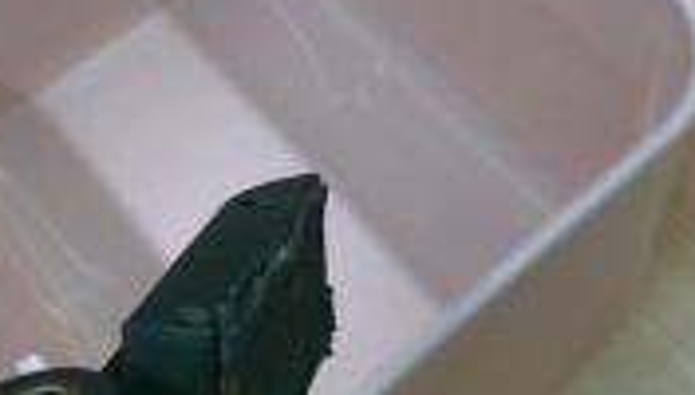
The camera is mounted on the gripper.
How much further away from here is the point at <211, 29> than the point at <404, 211>?
About 2.1 inches.

Along the optical axis, what's the offset from the point at <377, 242> to the point at <92, 128>?
About 1.8 inches.

i need the depth for the point at <9, 306>
About 11.8 inches.

Does the point at <677, 262> lie farther from the camera than the point at <242, 136>? Reply YES or NO.
NO.

Based on this photo, what's the distance between the point at <92, 128> and the point at <404, 211>?
About 4.7 inches.

